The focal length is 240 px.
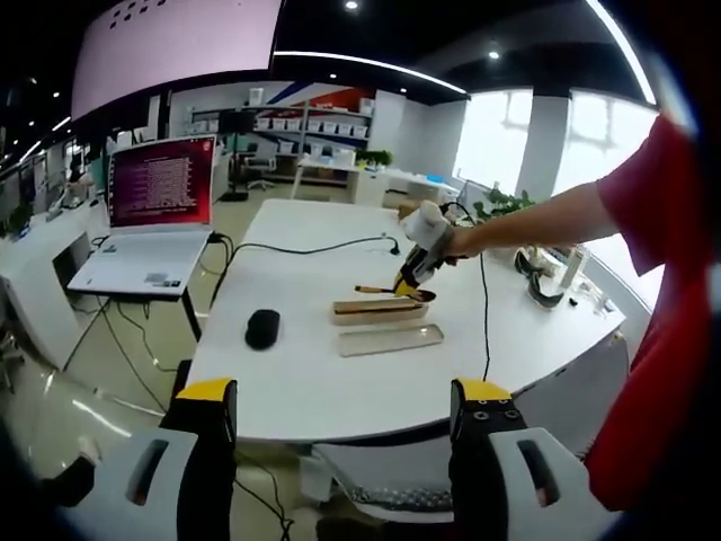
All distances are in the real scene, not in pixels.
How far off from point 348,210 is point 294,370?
987mm

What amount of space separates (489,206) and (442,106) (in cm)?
551.4

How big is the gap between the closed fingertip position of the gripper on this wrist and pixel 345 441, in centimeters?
26.0

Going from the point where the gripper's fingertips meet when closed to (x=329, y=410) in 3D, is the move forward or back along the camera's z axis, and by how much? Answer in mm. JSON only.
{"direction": "forward", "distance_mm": 202}

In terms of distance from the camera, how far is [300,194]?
4.292 meters

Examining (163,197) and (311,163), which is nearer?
(163,197)

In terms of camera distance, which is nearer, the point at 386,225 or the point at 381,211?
the point at 386,225

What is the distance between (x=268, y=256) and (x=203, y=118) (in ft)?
21.593

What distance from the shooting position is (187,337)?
125.2 centimetres

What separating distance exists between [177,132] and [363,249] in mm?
6950

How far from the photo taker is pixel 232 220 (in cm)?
293.6

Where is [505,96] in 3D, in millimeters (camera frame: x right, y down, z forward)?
(2642, -3060, 2620)

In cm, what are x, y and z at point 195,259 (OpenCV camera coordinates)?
(-32.7, -2.7, 41.7)

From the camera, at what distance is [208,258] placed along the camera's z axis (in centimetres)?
210.9

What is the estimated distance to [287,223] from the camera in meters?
0.941

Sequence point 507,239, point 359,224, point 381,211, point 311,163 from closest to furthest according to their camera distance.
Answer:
point 507,239 → point 359,224 → point 381,211 → point 311,163

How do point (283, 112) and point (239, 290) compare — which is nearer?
point (239, 290)

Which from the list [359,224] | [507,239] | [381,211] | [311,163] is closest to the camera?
[507,239]

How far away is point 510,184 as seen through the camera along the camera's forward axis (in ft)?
9.490

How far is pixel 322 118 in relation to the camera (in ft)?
16.468

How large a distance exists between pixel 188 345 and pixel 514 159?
14.606ft

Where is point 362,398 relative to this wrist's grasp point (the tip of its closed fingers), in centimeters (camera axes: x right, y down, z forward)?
(1.8, 15.6, 23.0)

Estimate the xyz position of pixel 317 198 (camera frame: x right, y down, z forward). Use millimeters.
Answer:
(-650, -1335, 4139)

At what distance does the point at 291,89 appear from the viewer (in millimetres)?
4679

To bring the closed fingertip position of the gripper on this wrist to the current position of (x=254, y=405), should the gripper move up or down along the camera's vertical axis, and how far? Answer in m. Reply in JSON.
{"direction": "down", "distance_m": 0.155}

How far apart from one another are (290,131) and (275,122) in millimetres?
469

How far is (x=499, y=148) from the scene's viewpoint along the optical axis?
9.967 ft
